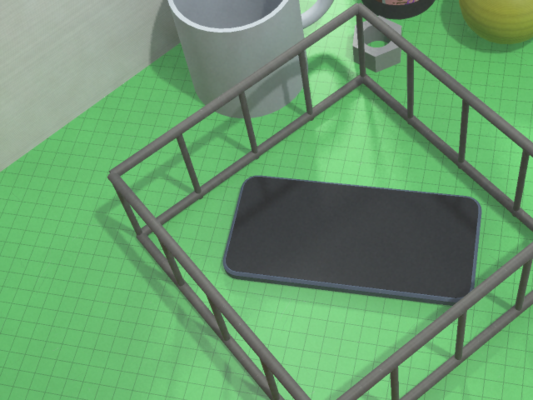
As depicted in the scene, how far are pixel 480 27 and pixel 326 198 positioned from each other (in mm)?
156

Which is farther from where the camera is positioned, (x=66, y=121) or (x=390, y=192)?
(x=66, y=121)

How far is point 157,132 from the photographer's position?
25.95 inches

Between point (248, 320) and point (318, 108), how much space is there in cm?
15.6

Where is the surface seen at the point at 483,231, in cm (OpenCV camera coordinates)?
(13.2, 1.9, 58.7)

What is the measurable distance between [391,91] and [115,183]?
21.0cm

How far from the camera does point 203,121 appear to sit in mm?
659

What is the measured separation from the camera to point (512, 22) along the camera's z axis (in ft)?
2.040

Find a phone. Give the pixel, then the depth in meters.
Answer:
[355, 239], 0.586 meters

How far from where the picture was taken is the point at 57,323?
590 mm

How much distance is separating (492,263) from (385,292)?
68 mm

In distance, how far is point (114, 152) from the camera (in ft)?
2.148

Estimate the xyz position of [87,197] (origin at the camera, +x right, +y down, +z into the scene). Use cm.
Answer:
(-11.8, -0.2, 63.8)

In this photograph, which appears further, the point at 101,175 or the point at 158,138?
the point at 101,175

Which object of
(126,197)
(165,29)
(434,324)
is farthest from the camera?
(165,29)

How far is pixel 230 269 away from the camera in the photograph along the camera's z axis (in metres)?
0.586

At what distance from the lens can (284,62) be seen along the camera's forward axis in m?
0.582

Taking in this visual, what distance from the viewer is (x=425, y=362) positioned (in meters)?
0.547
